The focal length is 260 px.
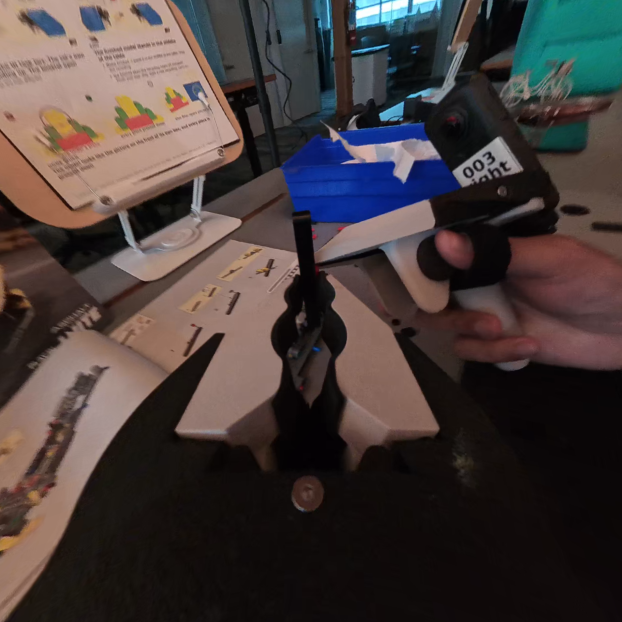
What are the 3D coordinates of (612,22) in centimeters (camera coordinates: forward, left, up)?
(73.1, -84.7, 81.4)

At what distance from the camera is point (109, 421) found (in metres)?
0.243

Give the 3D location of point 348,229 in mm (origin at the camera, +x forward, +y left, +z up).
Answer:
(141, -20, 45)

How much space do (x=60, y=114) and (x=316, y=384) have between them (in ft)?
1.450

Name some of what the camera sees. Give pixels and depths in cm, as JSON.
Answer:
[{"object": "long black lego beam", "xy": [305, 269], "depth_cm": 12.9}, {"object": "white stand", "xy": [154, 259], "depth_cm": 48.9}, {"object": "open instruction booklet", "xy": [209, 303], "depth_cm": 37.2}, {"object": "blue bin", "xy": [353, 187], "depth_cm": 42.3}, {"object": "counter", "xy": [262, 214], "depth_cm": 56.1}]

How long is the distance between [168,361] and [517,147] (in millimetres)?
371

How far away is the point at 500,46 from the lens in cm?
299.7

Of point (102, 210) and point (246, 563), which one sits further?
point (102, 210)

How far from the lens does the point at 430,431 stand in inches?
2.54

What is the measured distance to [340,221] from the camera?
48.4 cm

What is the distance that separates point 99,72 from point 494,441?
1.779 ft

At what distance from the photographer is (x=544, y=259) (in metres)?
0.140

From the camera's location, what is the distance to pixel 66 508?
0.700ft

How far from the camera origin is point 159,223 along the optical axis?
1.811 m

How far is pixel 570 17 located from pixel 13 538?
152.4 centimetres

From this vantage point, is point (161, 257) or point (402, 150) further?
point (161, 257)

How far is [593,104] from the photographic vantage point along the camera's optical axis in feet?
2.311

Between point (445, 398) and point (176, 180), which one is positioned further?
point (176, 180)
